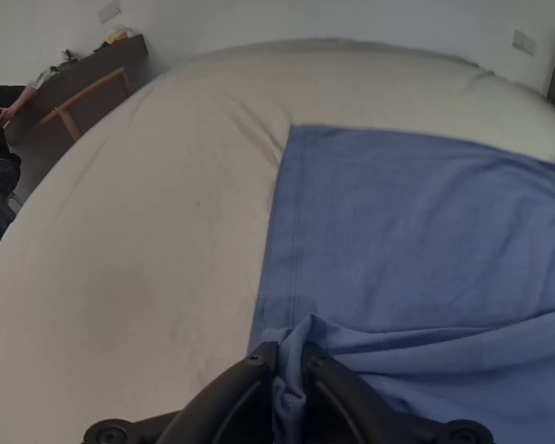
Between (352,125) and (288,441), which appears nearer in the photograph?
(288,441)

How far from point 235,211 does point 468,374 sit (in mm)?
217

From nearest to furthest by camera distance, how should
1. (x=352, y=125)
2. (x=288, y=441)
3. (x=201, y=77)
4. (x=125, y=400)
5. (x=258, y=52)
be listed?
(x=288, y=441)
(x=125, y=400)
(x=352, y=125)
(x=201, y=77)
(x=258, y=52)

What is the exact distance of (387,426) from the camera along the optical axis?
43 mm

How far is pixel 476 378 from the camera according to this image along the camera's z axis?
0.277 feet

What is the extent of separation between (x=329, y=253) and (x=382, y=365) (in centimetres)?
8.7

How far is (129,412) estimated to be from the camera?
10.5 cm

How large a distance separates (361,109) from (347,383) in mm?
355

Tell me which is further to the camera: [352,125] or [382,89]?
[382,89]

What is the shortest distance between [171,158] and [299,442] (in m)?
0.32

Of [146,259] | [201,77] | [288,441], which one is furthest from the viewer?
[201,77]

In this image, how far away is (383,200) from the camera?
19.5 centimetres

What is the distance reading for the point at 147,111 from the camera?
1.528ft

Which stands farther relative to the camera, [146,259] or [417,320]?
[146,259]

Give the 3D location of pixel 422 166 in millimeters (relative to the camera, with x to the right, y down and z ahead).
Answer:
(156, -64, 221)

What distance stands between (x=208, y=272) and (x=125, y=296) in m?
0.08

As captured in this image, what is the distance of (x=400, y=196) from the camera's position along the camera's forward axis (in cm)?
19.6

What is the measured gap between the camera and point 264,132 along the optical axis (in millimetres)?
295

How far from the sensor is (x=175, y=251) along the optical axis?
189 mm

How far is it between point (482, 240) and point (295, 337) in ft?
0.58

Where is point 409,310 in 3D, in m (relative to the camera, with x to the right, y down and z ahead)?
(0.083, 0.054, 0.126)

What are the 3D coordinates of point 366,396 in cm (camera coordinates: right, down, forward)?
(2.8, 5.6, 5.8)

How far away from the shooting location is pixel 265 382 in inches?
2.97
